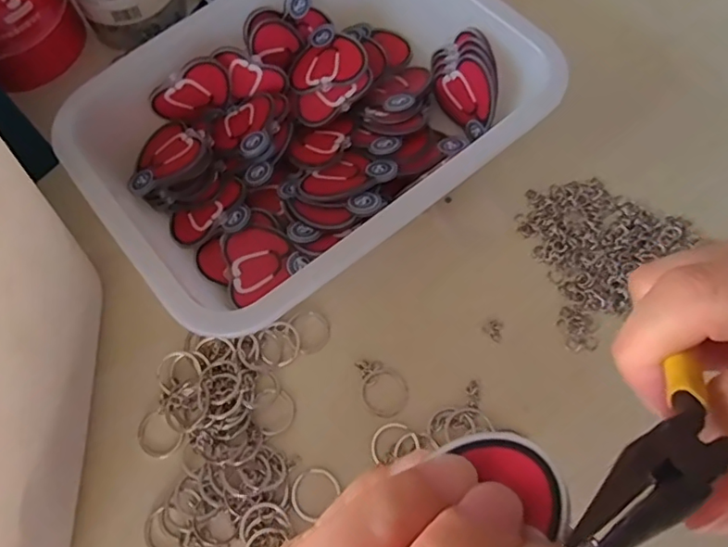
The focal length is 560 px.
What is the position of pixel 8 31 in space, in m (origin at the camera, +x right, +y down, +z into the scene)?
(-0.233, -0.159, 0.340)

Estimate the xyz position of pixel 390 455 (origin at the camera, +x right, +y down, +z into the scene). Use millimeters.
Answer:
(12, 92, 291)

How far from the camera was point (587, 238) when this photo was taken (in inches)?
13.14

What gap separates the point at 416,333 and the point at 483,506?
204mm

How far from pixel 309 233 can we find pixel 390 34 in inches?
6.60

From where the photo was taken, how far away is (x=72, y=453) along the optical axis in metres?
0.266

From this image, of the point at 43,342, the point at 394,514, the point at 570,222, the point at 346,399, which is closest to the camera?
the point at 394,514

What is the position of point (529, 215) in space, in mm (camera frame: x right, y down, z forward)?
(97, -35, 342)

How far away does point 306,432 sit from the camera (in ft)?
0.970

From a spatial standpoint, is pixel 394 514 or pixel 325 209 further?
pixel 325 209

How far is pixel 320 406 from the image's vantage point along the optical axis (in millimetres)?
301

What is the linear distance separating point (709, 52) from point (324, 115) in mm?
365

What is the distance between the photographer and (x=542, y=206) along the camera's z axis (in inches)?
13.49

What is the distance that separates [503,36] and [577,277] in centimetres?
14.3

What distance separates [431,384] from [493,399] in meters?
0.032

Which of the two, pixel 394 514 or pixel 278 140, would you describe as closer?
pixel 394 514

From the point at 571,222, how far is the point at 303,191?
15.7 centimetres

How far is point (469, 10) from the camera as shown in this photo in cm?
33.0

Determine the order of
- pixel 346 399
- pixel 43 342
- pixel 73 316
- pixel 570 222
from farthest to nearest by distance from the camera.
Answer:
pixel 570 222 > pixel 346 399 > pixel 73 316 > pixel 43 342

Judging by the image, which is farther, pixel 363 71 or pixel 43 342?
pixel 363 71

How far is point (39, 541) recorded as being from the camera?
228mm

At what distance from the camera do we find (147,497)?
28.2 centimetres

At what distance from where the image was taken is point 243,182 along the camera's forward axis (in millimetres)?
329
